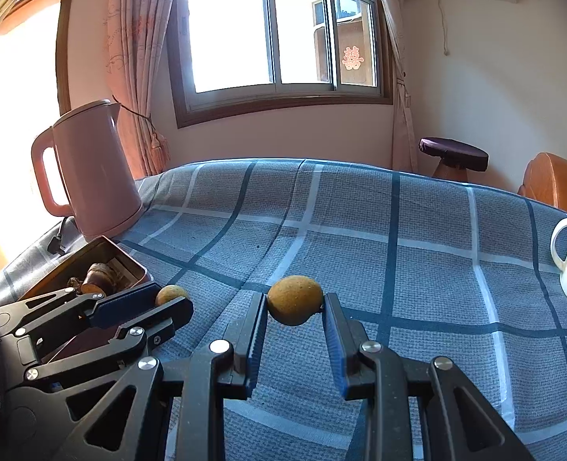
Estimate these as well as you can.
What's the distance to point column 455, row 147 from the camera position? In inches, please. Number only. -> 56.8
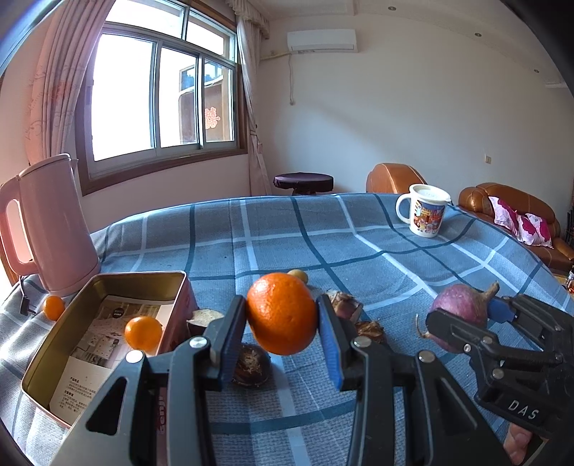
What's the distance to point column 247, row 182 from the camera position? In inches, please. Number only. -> 94.0
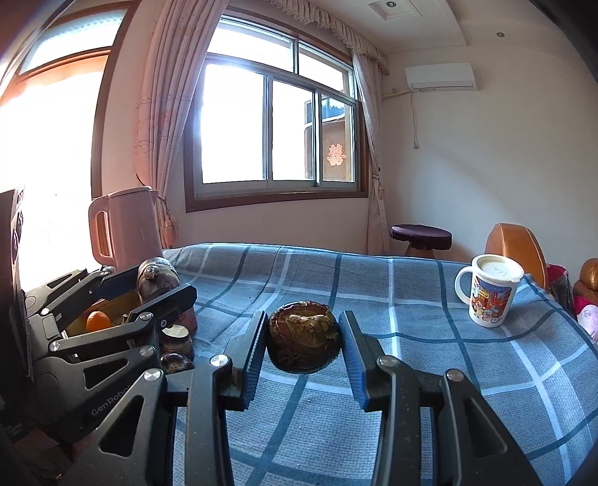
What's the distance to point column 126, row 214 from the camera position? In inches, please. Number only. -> 15.5
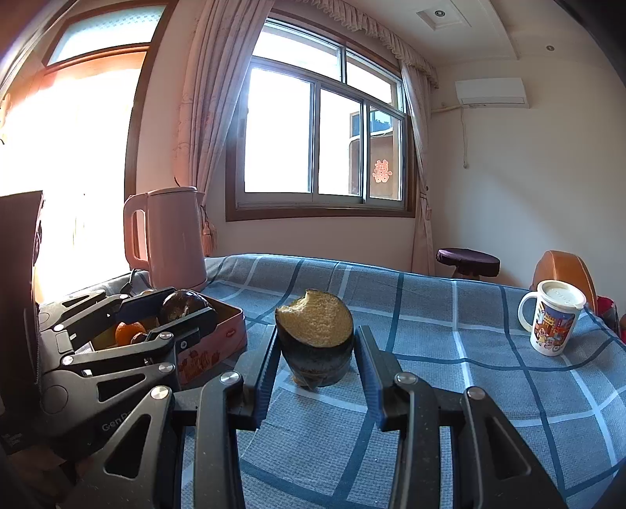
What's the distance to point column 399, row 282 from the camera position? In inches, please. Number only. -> 16.5
